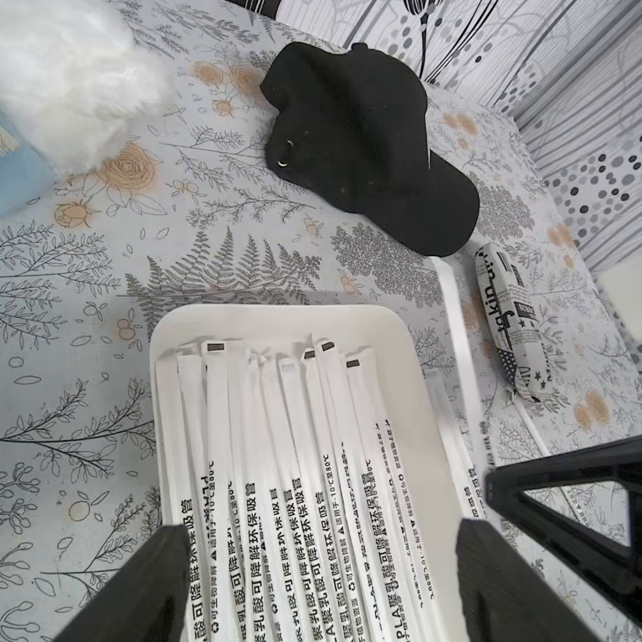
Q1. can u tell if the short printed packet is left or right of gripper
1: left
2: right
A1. 2

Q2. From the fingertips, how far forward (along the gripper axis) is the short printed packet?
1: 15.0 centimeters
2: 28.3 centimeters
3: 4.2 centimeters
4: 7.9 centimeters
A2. 2

